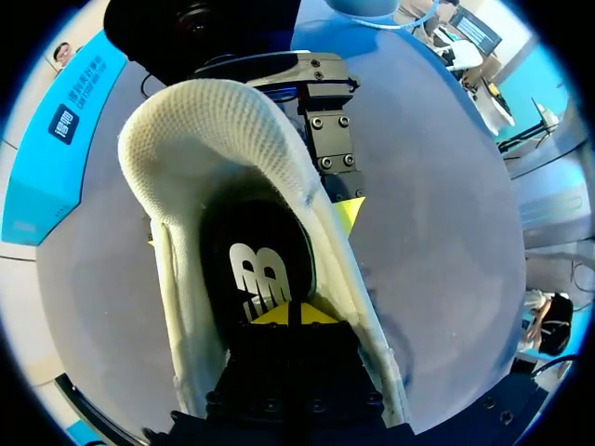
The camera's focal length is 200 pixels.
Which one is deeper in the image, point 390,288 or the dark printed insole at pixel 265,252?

point 390,288

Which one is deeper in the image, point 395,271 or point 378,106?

point 378,106

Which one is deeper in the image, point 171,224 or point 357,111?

point 357,111

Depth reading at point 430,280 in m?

0.142 m

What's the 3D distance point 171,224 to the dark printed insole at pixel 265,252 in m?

0.053 m

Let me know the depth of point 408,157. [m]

0.157 m

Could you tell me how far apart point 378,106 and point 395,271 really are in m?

0.165 m

